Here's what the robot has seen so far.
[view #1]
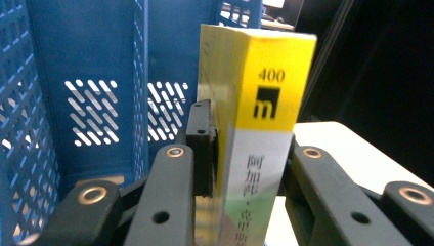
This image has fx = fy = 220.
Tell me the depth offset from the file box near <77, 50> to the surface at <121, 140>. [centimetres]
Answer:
Along the optical axis, the surface at <121, 140> is offset behind the file box near <77, 50> by 7.1 centimetres.
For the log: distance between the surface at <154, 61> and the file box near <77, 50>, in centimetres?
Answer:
The surface at <154, 61> and the file box near <77, 50> sit about 7.3 centimetres from each other.
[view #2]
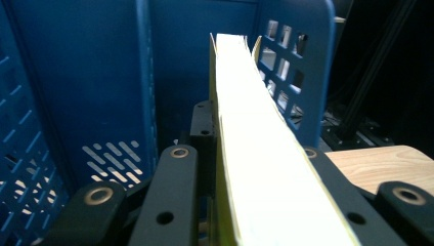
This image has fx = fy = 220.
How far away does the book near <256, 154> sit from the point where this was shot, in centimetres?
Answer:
Judging by eye, the book near <256, 154> is 7.0 centimetres from the camera.
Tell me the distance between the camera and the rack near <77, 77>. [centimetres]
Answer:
The estimated depth of the rack near <77, 77> from the camera is 16.4 centimetres.
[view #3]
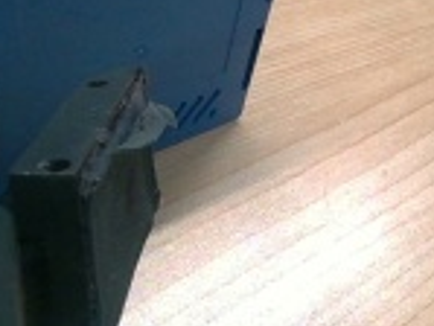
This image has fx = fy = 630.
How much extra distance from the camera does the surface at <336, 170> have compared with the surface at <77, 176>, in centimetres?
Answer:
Subtracting the depth of the surface at <77, 176> from that of the surface at <336, 170> gives 13.6 centimetres.
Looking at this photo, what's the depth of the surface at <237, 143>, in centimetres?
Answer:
The distance from the camera to the surface at <237, 143> comes out to 21.4 centimetres.
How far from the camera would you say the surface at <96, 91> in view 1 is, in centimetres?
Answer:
The camera depth at the surface at <96, 91> in view 1 is 24.0 centimetres.
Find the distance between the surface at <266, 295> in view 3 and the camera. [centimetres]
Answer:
The camera is separated from the surface at <266, 295> in view 3 by 18.1 centimetres.
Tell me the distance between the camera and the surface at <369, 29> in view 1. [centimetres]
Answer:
The camera sees the surface at <369, 29> in view 1 at a depth of 124.4 centimetres.
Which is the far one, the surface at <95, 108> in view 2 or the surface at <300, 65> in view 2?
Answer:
Comparing how far the surface at <95, 108> in view 2 and the surface at <300, 65> in view 2 are from the camera, the farther is the surface at <95, 108> in view 2.
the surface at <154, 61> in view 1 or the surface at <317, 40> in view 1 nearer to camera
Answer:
Of the surface at <154, 61> in view 1 and the surface at <317, 40> in view 1, the shallower in depth is the surface at <154, 61> in view 1.
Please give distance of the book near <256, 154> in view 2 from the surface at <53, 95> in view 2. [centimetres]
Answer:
Taking depth into account, the book near <256, 154> in view 2 and the surface at <53, 95> in view 2 are 16.9 centimetres apart.
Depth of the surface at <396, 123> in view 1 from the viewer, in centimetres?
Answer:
The depth of the surface at <396, 123> in view 1 is 120.1 centimetres.
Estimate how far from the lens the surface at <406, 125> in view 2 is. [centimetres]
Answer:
The surface at <406, 125> in view 2 lies at roughly 126.2 centimetres from the camera.
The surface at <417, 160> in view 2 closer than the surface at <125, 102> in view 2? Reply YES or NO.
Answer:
NO
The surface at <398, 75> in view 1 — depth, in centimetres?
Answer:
In camera coordinates, the surface at <398, 75> in view 1 has a depth of 116.4 centimetres.
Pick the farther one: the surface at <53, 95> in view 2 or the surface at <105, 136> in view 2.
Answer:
For the surface at <53, 95> in view 2 versus the surface at <105, 136> in view 2, the deeper object is the surface at <105, 136> in view 2.
